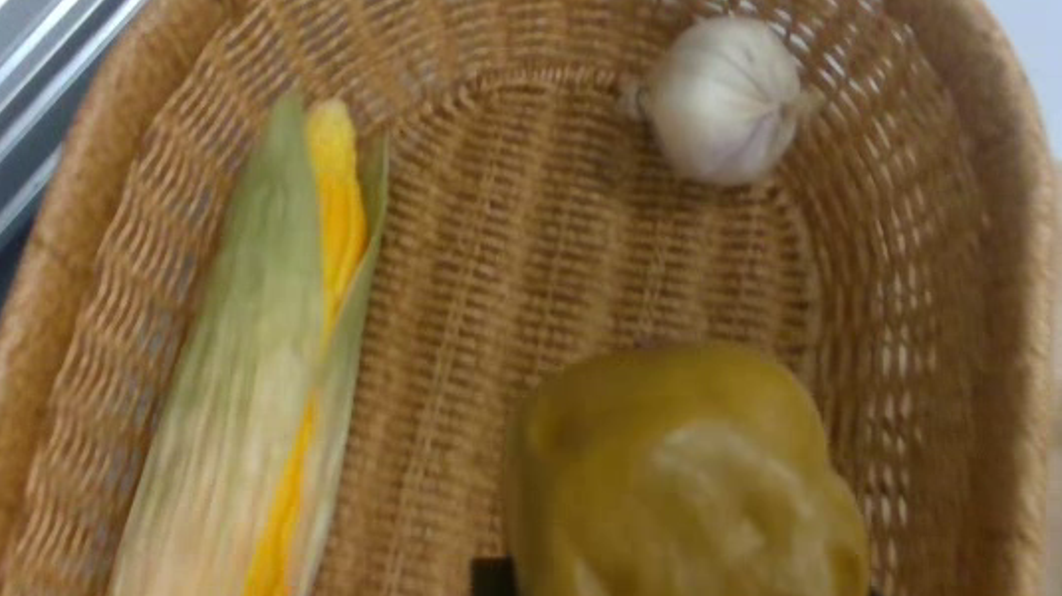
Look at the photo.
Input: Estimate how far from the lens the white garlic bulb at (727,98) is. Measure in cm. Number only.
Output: 34.0
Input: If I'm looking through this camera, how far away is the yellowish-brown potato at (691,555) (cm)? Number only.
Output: 14.2
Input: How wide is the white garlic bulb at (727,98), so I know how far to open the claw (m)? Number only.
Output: 0.045
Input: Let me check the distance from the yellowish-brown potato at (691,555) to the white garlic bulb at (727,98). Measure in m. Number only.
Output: 0.228
